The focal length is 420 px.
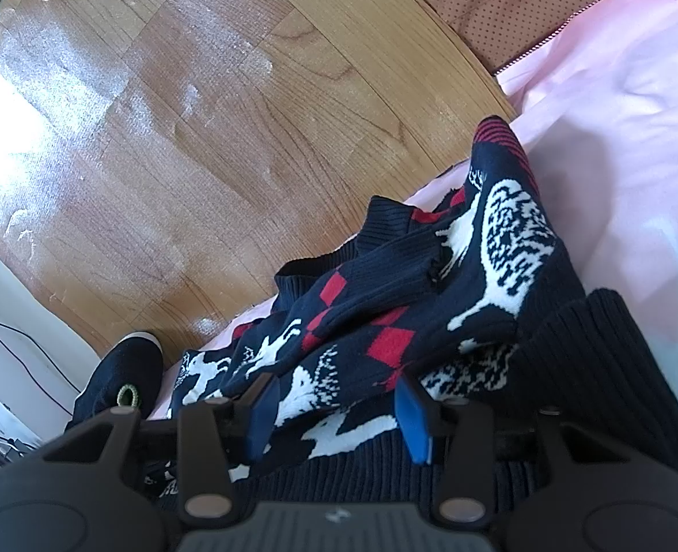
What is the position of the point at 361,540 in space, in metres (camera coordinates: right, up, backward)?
(0.003, -0.036, -0.051)

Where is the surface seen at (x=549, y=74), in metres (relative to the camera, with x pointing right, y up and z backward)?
(0.175, 0.169, -0.301)

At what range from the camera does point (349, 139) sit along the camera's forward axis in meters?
0.38

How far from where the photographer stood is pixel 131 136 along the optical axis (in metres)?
0.42

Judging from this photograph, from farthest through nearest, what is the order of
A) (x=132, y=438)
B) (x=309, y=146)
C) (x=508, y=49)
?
(x=309, y=146)
(x=508, y=49)
(x=132, y=438)

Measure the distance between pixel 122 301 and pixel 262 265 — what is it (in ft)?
0.84

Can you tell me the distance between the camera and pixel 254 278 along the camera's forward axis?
0.50 meters

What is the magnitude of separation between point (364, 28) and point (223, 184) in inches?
8.48

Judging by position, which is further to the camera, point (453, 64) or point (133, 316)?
point (133, 316)

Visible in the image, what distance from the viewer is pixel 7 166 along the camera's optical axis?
465 millimetres

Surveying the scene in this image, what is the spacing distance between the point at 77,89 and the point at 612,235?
0.52m

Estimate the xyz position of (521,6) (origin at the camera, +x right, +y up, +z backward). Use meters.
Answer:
(0.146, 0.218, -0.276)

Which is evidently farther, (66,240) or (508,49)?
(66,240)

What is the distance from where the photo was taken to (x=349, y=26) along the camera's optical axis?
1.059 feet

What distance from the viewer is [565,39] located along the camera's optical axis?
279 millimetres

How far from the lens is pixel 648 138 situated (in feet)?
0.58

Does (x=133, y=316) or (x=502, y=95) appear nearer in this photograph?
(x=502, y=95)

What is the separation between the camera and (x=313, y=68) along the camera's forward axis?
35.2 centimetres

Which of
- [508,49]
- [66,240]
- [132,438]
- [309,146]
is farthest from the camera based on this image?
[66,240]

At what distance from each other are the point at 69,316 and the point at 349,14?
631 mm

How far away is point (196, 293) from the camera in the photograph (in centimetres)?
53.7

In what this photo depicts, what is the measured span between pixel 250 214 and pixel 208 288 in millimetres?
130

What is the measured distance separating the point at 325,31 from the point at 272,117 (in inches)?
3.86
